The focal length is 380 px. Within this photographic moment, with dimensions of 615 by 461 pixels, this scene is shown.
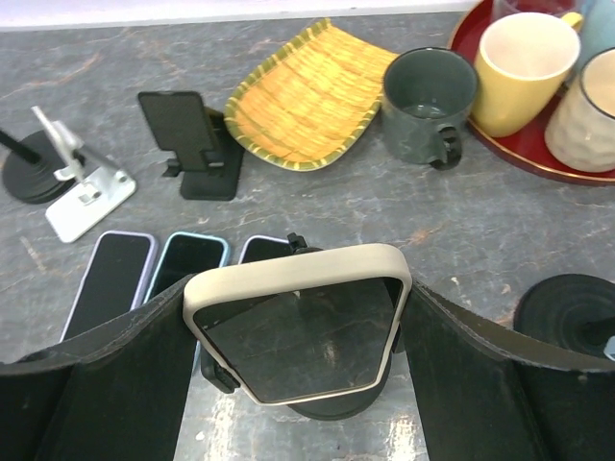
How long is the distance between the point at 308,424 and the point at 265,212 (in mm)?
222

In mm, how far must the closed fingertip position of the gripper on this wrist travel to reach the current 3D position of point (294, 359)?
36

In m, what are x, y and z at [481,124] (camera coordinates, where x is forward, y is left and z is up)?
(0.403, -0.190, 0.115)

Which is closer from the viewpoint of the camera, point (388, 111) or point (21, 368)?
point (21, 368)

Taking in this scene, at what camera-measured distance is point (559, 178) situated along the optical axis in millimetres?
379

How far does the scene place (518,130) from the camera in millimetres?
406

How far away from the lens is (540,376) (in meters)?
0.058

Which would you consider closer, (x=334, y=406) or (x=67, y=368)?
(x=67, y=368)

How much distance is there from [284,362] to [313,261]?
0.219 feet

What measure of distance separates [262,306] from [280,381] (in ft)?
0.258

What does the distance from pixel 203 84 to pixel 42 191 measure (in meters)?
0.251

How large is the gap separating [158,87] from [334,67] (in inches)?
10.06

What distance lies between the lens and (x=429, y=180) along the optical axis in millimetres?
416

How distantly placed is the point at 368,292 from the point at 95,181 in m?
0.420

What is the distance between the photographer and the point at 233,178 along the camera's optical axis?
17.56 inches

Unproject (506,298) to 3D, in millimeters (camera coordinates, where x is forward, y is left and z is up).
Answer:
(357, -192, -64)

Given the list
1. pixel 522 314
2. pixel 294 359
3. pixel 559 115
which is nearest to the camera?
pixel 294 359

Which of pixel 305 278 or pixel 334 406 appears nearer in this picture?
pixel 305 278

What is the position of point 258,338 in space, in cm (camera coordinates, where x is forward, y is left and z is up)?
(13.8, 1.8, -3.9)

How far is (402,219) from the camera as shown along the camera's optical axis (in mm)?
403

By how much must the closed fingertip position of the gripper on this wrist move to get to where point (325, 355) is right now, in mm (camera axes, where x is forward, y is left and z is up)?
(11, -10, -32)

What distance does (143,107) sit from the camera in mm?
366

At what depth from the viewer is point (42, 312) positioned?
16.80 inches

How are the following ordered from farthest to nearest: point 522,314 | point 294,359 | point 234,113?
1. point 234,113
2. point 522,314
3. point 294,359

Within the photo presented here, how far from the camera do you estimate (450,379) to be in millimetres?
94

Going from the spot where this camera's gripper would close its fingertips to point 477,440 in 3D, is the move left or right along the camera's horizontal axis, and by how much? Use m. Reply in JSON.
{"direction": "right", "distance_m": 0.039}

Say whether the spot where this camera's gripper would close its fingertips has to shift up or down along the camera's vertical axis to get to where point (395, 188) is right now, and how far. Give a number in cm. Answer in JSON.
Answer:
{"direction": "up", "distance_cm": 6.8}
